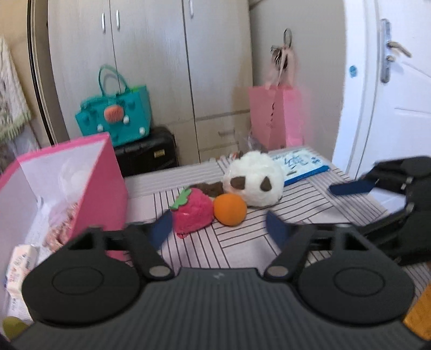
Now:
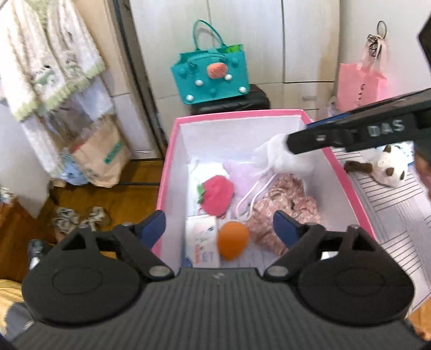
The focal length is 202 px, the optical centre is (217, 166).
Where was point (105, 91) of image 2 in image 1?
[34, 140]
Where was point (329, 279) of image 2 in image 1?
on the gripper
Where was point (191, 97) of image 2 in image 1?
hidden
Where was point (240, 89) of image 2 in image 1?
[140, 130]
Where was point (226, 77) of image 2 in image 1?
[124, 119]
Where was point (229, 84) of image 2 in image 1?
[128, 126]
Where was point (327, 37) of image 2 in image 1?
[238, 64]
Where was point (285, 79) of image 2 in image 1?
[195, 115]
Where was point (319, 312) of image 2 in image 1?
on the gripper
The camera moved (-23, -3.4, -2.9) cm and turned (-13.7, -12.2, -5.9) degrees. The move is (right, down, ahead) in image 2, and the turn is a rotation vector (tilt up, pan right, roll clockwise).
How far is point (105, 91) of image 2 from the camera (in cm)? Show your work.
Match in image 1: (34, 140)
Lens distortion: too large to triangulate
Estimated depth ≈ 101.5 cm
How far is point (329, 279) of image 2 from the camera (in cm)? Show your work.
Match in image 1: it moves with the camera, so can't triangulate
Estimated depth ≈ 5.0 cm
